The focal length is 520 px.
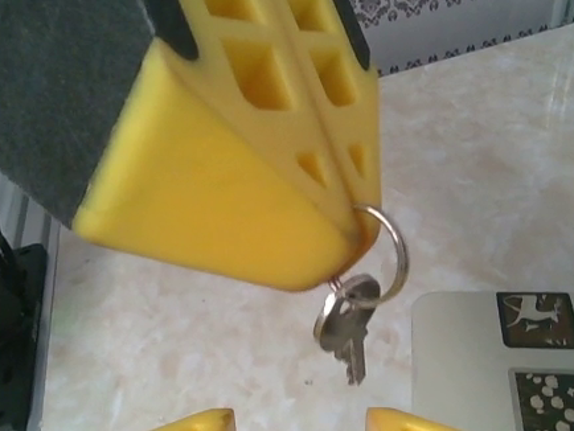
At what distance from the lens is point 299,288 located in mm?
82

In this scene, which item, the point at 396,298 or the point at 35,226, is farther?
the point at 35,226

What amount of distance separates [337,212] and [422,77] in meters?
0.624

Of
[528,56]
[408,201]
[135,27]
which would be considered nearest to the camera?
[135,27]

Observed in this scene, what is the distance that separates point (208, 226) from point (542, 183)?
1.553ft

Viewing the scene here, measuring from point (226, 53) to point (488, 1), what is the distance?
2.514 ft

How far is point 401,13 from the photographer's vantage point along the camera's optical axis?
706 mm

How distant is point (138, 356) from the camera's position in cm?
40.6

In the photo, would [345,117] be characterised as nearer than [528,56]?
Yes

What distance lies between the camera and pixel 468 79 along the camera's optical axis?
2.071ft

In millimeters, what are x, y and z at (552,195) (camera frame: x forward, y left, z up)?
(462, -239, 18)

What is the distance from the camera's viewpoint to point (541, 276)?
0.398 m

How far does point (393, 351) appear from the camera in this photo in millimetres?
373

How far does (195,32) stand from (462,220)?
0.427m

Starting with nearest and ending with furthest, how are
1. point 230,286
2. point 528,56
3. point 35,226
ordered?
point 230,286
point 35,226
point 528,56

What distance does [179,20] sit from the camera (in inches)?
2.50

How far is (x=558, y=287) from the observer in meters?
0.388

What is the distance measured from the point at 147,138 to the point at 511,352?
0.252 metres

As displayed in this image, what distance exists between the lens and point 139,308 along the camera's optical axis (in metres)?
0.443

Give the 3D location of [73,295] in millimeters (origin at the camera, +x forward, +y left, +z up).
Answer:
(469, 192, -72)

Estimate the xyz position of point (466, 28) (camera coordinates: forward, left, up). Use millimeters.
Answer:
(742, -255, 265)

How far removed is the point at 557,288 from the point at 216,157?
15.39 inches

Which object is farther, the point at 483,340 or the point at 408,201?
the point at 408,201
